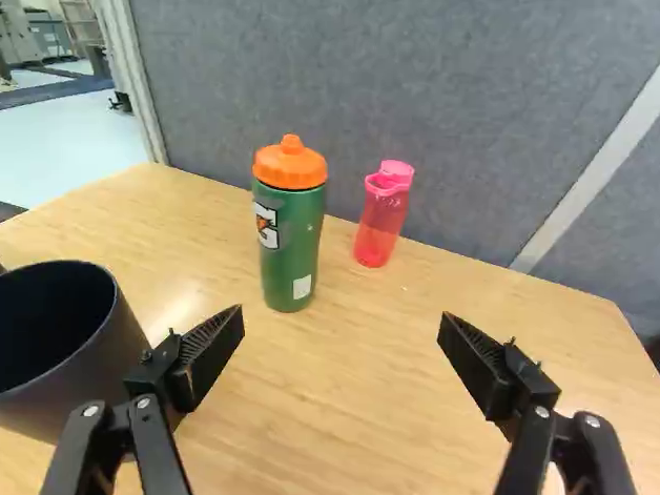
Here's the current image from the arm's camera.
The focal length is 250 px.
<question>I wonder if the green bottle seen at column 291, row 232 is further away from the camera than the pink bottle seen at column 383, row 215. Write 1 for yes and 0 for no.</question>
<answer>0</answer>
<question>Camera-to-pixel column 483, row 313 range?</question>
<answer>393 mm.</answer>
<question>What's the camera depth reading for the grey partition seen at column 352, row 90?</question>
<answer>431 mm.</answer>
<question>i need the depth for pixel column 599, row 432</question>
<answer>84 mm.</answer>
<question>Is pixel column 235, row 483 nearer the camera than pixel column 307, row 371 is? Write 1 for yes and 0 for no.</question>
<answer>1</answer>
